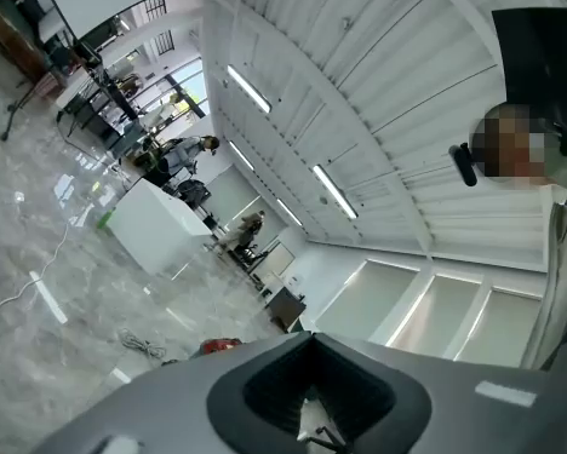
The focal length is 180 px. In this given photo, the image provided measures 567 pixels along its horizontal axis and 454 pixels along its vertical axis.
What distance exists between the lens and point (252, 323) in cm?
264.8

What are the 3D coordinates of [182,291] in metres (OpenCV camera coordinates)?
(-1.089, 0.653, 1.789)

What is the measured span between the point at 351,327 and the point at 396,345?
88.6 centimetres

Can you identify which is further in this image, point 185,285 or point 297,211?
point 297,211

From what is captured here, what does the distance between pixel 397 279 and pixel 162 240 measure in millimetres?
3283

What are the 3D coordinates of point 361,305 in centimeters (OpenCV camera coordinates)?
(132.2, 135.5, 276.5)

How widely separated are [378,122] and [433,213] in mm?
1379

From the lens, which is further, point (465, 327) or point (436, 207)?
point (436, 207)

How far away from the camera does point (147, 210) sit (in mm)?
1497

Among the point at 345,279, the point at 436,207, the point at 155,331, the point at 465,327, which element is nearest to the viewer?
the point at 155,331

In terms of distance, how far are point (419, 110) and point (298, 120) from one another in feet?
6.590

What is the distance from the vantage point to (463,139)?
1113 mm

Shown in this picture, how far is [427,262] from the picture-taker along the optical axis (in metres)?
2.287

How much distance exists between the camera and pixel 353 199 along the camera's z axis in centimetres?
329.3

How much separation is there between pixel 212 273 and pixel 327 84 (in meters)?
3.390

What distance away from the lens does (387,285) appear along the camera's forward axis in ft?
8.873

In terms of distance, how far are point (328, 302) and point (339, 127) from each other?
314.1 cm

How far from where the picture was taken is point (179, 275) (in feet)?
6.748

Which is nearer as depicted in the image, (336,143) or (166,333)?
(166,333)

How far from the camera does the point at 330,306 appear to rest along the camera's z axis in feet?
10.842

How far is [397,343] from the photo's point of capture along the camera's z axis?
175.9 centimetres

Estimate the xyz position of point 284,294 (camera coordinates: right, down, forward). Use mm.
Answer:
(-12, 1554, 4028)

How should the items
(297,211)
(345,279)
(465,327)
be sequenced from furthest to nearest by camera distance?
(297,211)
(345,279)
(465,327)
